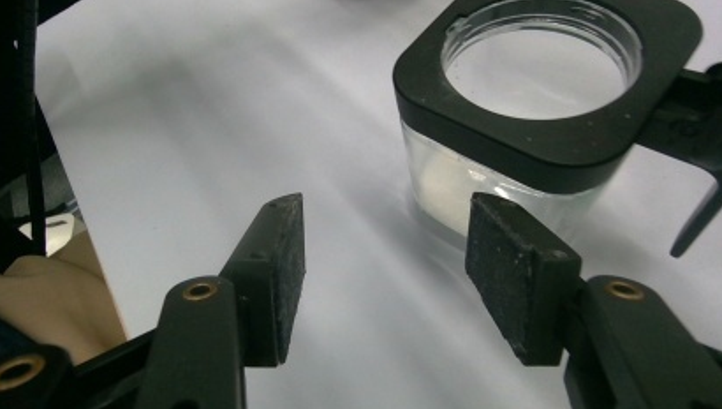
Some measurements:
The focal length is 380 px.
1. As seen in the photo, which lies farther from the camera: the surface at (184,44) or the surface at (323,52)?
surface at (184,44)
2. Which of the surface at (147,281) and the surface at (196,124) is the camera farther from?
surface at (196,124)
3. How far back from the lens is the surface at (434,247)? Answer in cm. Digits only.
18.2
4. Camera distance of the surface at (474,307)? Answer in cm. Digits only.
16.4
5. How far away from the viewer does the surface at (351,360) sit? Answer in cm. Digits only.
16.6
